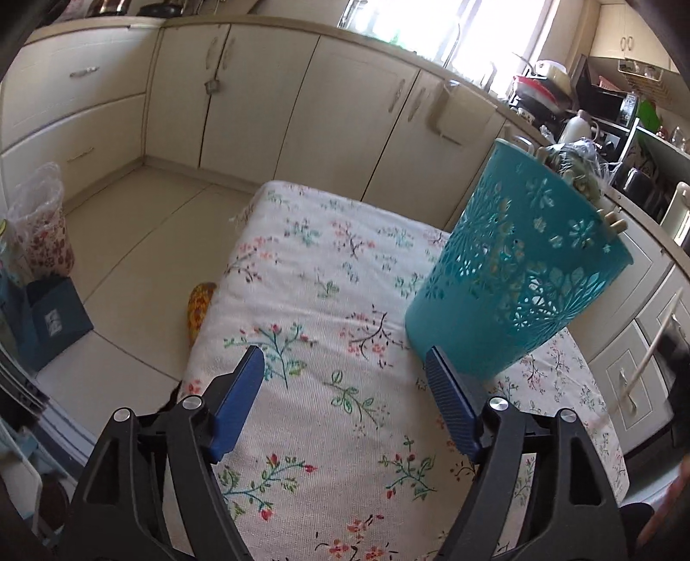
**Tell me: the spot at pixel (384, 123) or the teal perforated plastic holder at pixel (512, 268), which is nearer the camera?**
teal perforated plastic holder at pixel (512, 268)

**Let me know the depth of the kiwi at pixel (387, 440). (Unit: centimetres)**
kiwi not found

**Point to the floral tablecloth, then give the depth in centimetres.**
(327, 302), 20.2 cm

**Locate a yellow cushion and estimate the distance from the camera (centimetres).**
not in this picture

